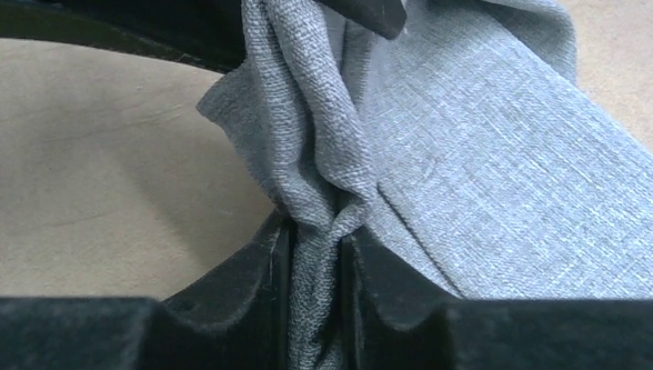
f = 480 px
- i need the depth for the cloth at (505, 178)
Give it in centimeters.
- ~15.5 centimeters
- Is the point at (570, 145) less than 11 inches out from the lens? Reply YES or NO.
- YES
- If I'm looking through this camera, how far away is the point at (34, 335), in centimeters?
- ~3.3 centimeters
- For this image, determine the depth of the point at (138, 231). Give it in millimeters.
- ~152 millimeters
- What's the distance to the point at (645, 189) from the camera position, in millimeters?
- ~150 millimeters
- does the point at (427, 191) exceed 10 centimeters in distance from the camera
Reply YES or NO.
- YES
